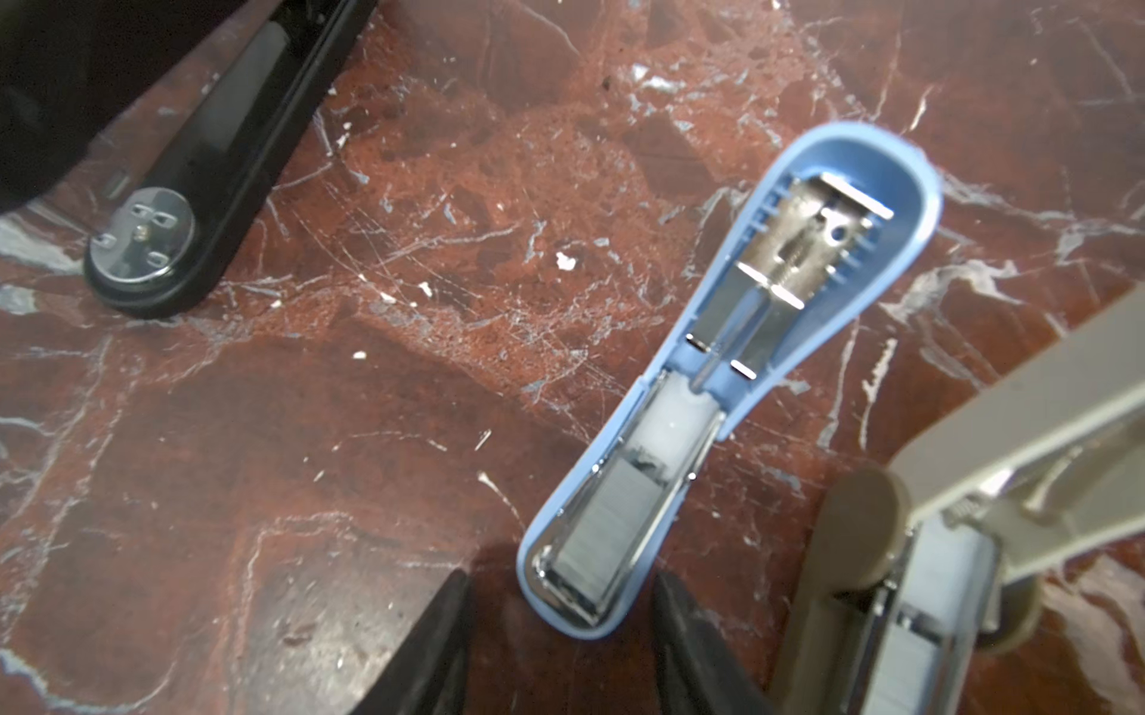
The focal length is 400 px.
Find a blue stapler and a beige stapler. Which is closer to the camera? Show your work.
Blue stapler: pixel (687, 420), depth ~ 9.4 cm
Beige stapler: pixel (1015, 426), depth ~ 6.8 cm
Comparison: 6.8 < 9.4
Closer: beige stapler
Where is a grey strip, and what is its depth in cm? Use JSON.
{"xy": [604, 532], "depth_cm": 8.9}
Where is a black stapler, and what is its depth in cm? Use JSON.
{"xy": [210, 161], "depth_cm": 12.3}
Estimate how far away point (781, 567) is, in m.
0.100
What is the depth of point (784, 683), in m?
0.089
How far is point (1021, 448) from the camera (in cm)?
6.6
